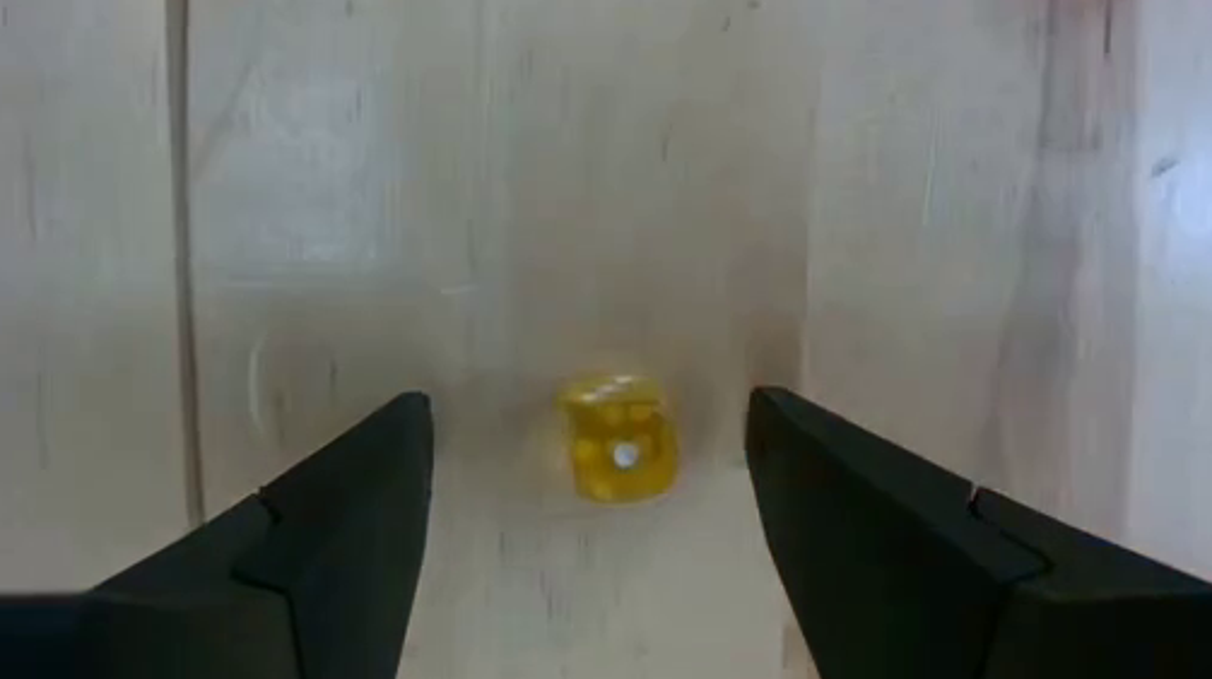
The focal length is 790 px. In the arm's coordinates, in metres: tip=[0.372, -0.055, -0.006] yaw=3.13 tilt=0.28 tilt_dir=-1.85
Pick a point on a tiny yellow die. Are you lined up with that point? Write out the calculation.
Tiny yellow die: pixel (613, 439)
Going straight down, the gripper lands at: (608, 432)
Offset right in the picture ≈ 0.001 m
Offset up in the picture ≈ -0.002 m
Picture right, in the arm's axes = (cos(yaw), sin(yaw)) = (cos(3.13), sin(3.13)) = (-1.000, 0.012)
Picture up, in the arm's axes = (-sin(yaw), cos(yaw)) = (-0.012, -1.000)
Move = offset right × picture right + offset up × picture up = 0.001 × (-1.000, 0.012) + (-0.002) × (-0.012, -1.000) = (-0.001, 0.002) m
Goal = tip + move = (0.372, -0.055) + (-0.001, 0.002) = (0.371, -0.053) m
Length of the move = √((-0.001)² + 0.002²) = 0.002 m
Lined up (within 0.02 m)? 0.002 < 0.02, so yes
